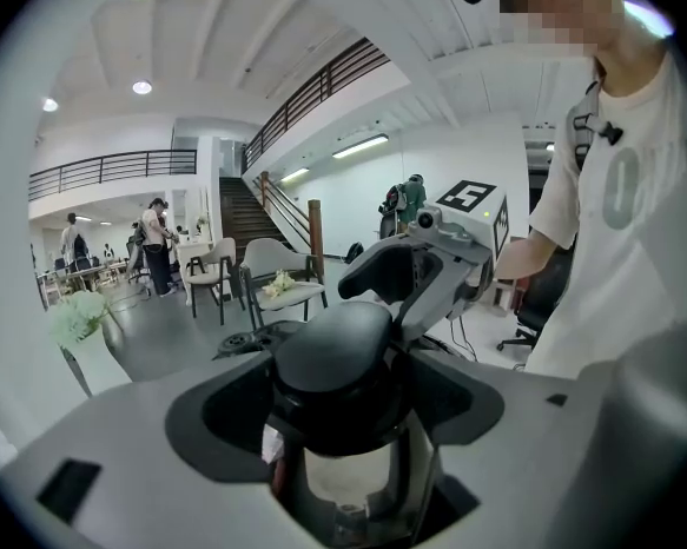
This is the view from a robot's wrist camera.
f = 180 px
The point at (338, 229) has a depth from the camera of 4.13 m.
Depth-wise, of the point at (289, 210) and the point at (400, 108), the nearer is the point at (400, 108).
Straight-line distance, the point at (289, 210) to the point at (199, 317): 2.47 m.
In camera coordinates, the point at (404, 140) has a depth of 2.56 m.
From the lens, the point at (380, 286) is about 0.20 m away.
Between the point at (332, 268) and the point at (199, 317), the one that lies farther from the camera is the point at (332, 268).
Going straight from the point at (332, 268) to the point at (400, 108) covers 3.02 m.
